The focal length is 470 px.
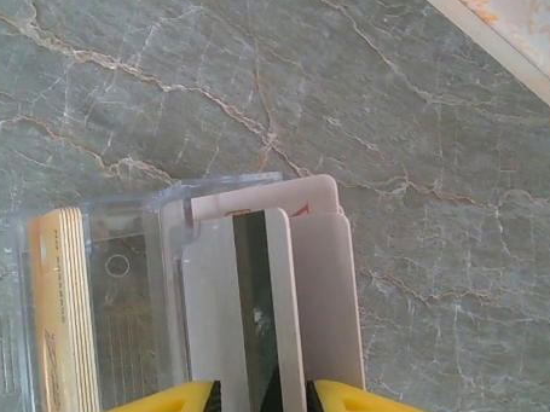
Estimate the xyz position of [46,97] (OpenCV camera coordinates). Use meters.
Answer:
(-0.093, -0.044, 0.190)

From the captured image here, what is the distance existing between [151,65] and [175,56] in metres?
0.011

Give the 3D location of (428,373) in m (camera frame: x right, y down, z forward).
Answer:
(0.073, 0.080, 0.224)

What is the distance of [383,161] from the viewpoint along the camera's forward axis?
0.227 metres

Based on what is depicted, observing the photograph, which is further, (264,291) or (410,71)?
(410,71)

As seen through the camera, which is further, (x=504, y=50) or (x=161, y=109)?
(x=504, y=50)

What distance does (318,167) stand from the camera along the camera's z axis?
218mm

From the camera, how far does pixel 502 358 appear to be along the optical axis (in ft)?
0.772

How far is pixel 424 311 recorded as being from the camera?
226 millimetres

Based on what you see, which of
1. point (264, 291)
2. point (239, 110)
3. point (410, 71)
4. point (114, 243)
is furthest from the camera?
point (410, 71)

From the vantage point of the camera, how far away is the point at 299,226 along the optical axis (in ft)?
0.316

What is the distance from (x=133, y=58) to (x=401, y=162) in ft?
0.430

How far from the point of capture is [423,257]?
228 millimetres

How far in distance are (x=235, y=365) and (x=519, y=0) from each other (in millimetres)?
242

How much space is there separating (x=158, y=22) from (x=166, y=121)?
0.043 m

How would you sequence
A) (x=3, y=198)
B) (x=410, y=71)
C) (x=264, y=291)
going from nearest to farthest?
(x=264, y=291) < (x=3, y=198) < (x=410, y=71)

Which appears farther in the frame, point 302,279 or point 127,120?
point 127,120

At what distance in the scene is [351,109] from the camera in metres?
0.225

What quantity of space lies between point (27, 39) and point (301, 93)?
117mm

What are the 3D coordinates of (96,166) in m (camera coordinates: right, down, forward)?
(-0.074, -0.016, 0.193)

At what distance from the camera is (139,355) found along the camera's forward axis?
124 mm

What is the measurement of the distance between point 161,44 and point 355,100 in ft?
0.301

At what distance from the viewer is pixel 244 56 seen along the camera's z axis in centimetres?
21.3
